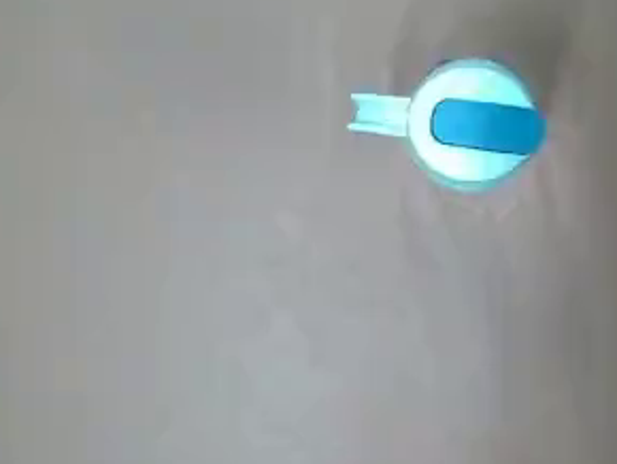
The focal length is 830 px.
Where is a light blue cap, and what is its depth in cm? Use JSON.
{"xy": [473, 124], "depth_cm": 38.8}
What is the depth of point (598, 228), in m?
0.590
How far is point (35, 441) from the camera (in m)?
0.635
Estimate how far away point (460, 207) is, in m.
0.590
